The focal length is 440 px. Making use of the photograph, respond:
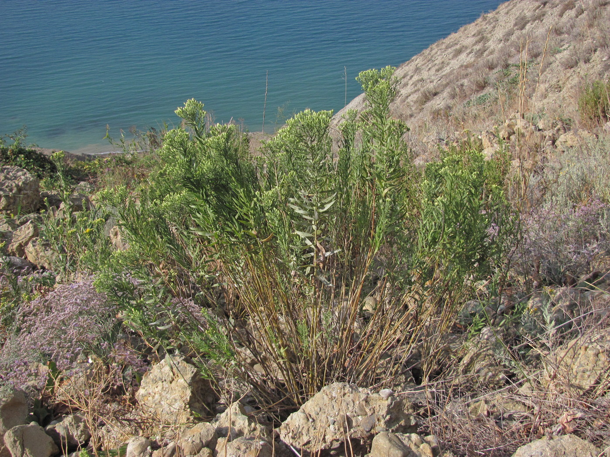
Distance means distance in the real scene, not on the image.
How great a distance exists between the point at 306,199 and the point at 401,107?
16020 millimetres

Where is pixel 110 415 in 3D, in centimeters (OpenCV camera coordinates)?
(-111, 107, 250)

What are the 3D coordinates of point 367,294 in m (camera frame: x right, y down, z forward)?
(0.39, 0.41, 2.72)

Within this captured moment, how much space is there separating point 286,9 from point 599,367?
55.1 metres

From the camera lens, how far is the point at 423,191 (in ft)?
8.26

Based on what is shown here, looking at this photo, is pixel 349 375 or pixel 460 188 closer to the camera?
pixel 460 188

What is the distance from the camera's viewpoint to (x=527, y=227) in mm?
3293

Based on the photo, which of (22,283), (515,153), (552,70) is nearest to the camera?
(22,283)

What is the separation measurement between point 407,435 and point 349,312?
0.68 m

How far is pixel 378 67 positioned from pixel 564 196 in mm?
21588

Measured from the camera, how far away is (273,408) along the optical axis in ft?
8.26

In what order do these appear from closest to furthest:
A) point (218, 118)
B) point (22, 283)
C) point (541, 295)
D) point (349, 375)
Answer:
point (349, 375) < point (541, 295) < point (22, 283) < point (218, 118)

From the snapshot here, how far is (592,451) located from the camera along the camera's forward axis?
1813 mm

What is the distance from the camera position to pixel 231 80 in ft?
84.5

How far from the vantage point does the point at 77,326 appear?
115 inches

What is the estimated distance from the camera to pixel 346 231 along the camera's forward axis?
253 cm

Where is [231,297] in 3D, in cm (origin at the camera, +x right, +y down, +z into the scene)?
(-51, 47, 303)

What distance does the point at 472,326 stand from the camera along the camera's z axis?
2.33 meters

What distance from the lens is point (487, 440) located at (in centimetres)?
209

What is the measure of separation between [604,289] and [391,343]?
1577 millimetres

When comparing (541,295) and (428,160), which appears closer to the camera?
(541,295)

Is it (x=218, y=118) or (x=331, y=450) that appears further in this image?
(x=218, y=118)

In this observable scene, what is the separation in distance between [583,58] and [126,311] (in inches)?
510
